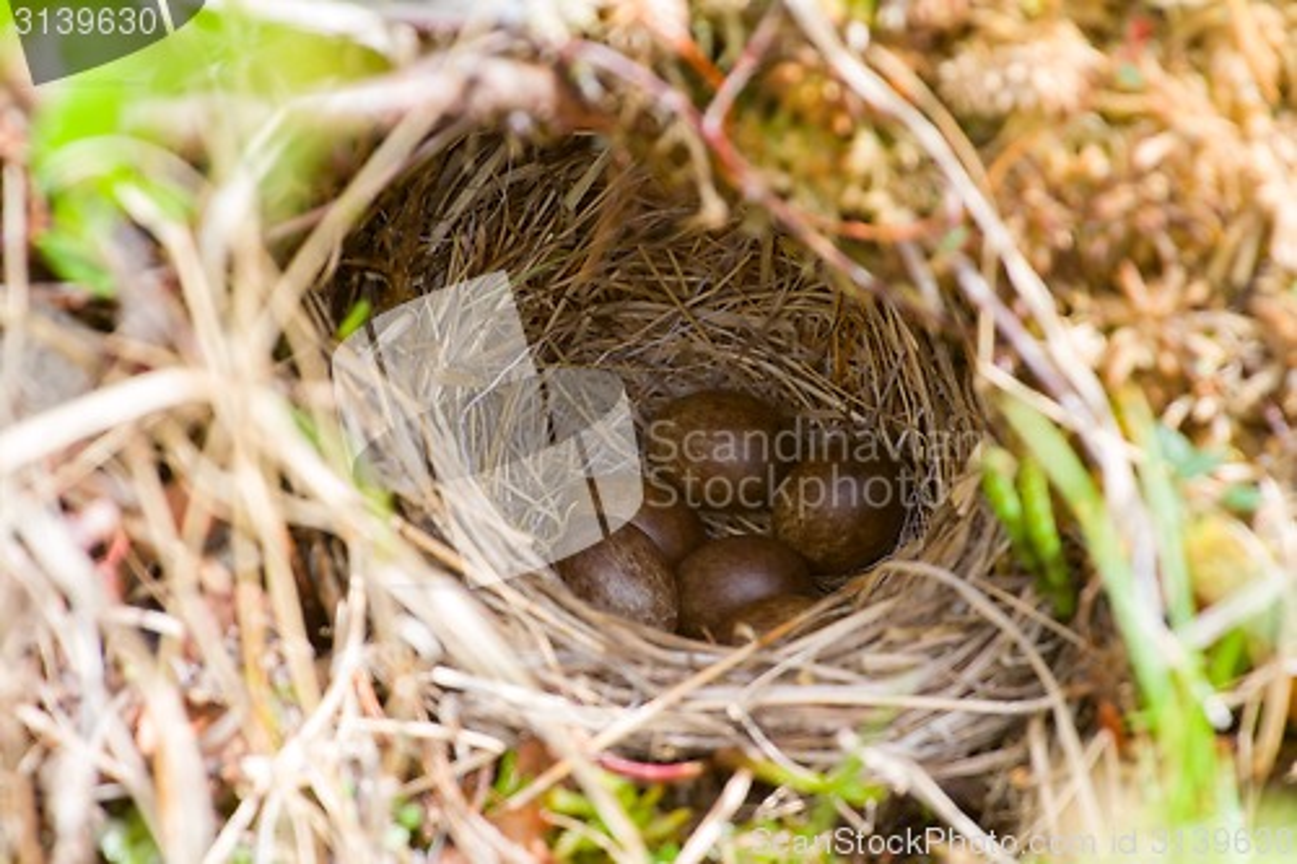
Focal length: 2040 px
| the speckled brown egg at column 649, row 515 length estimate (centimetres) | 1.8 |
